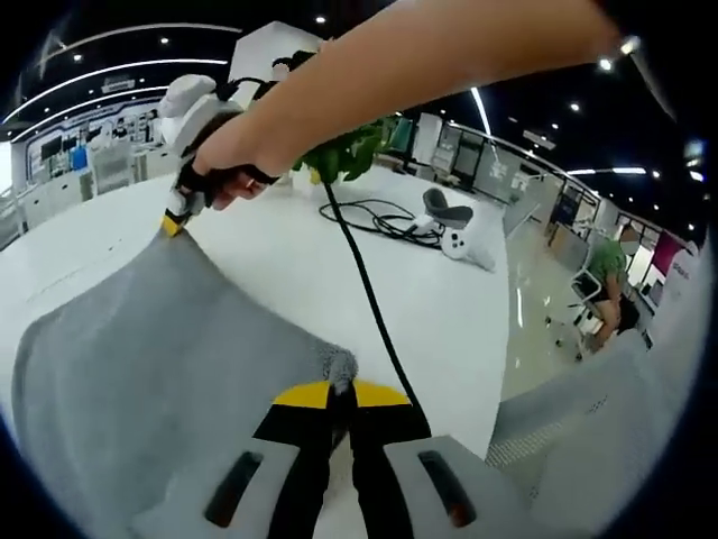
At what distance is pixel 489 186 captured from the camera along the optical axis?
5.289m

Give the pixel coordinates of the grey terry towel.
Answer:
[146, 371]

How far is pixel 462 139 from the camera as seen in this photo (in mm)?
5150

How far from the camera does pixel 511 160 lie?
460.8 cm

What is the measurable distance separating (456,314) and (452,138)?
6711 millimetres

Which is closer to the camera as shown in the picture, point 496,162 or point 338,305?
point 338,305

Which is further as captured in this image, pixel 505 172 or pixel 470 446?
pixel 505 172

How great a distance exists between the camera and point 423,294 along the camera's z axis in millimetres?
348

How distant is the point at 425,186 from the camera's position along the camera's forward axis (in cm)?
128.5

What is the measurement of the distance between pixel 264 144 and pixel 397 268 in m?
0.297

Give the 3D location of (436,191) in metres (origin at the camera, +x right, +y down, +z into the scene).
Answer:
(0.274, -0.266, 0.702)

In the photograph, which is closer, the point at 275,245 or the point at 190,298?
the point at 190,298

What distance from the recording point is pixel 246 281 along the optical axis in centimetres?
29.4

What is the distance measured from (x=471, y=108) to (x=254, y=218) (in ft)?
19.037

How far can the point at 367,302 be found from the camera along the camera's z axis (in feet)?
1.015

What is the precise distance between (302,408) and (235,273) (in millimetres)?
267

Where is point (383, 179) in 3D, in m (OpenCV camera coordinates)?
(0.161, -0.492, 1.161)

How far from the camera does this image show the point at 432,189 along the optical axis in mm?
700
